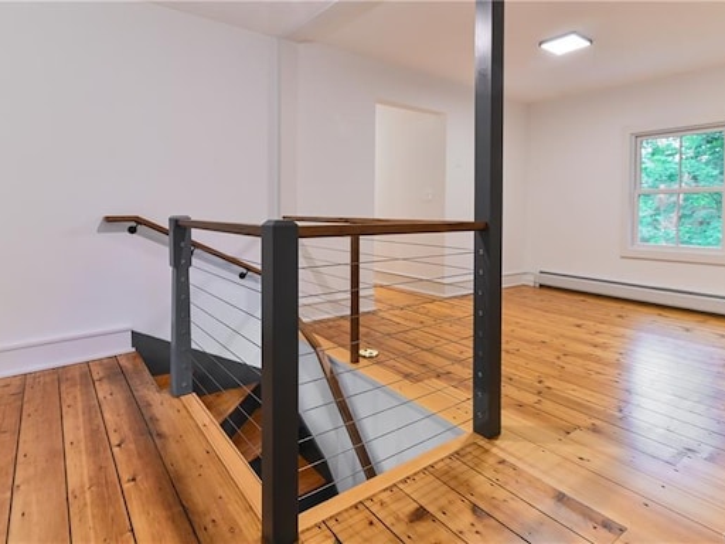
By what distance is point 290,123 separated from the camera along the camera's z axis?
3.46 meters

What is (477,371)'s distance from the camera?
1.76m

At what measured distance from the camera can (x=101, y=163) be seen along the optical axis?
9.09 ft

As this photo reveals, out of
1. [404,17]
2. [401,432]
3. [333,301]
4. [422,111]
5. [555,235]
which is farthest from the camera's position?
[555,235]

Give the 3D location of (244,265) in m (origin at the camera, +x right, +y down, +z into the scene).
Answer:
(-0.74, -0.04, 2.85)

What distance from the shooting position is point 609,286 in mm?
4663

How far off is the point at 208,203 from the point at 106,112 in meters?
0.79

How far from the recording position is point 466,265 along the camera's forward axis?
482cm

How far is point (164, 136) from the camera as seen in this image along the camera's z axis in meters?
2.97

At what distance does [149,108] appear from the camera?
9.53 ft

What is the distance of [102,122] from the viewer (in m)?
2.76

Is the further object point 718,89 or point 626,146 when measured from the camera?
point 626,146

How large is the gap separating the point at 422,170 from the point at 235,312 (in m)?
2.70

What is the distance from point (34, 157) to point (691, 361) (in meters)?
4.02

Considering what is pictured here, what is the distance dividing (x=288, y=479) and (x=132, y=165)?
2.40m

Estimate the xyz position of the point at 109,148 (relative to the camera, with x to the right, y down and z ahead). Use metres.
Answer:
(-1.53, -0.75, 2.79)

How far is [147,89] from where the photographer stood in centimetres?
289

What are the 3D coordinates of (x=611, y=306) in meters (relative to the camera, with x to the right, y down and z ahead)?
(2.45, 0.34, 4.28)

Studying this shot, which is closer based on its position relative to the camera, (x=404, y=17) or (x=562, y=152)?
(x=404, y=17)

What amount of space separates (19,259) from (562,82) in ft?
15.7

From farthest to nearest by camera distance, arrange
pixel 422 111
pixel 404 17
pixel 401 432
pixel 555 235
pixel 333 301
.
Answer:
pixel 555 235 > pixel 422 111 > pixel 333 301 > pixel 404 17 > pixel 401 432

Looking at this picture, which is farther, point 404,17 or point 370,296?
point 370,296

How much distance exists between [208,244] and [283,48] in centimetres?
157
